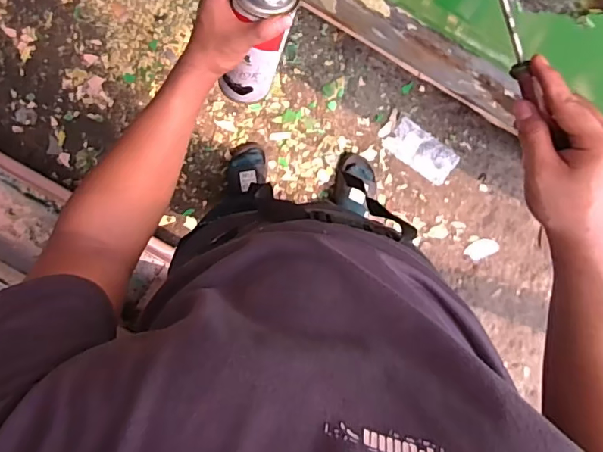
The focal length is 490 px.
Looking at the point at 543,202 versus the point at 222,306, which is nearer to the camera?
the point at 222,306

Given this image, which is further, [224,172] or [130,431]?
[224,172]

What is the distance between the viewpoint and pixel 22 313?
30.7 cm

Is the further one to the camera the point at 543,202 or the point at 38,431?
the point at 543,202

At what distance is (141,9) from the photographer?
3.959 feet

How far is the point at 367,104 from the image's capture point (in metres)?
1.354

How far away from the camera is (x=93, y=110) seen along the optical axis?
127.2 centimetres

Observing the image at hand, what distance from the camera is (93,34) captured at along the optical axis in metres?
1.203

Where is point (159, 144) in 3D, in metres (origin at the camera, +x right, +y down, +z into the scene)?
(-0.138, -0.079, 0.455)

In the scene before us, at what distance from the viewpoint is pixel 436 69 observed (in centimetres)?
93.5

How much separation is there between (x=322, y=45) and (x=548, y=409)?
1068 millimetres

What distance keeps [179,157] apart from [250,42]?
13.3cm

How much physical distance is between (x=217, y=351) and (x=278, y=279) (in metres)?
0.115

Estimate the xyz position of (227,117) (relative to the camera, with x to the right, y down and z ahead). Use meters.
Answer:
(-0.208, -0.301, 1.320)

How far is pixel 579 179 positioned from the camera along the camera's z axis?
397 millimetres

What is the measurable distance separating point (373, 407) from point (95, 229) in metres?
0.264

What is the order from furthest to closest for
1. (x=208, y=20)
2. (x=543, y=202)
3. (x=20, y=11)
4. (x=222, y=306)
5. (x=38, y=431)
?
(x=20, y=11)
(x=208, y=20)
(x=543, y=202)
(x=222, y=306)
(x=38, y=431)

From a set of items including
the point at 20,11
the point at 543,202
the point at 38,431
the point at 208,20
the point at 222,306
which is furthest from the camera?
the point at 20,11

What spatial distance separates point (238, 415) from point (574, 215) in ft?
0.993

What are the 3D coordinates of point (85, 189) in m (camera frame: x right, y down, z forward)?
(-0.195, -0.033, 0.420)

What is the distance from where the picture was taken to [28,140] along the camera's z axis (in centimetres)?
125.1

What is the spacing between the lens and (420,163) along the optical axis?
1418 mm

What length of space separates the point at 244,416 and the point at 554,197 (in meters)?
0.297
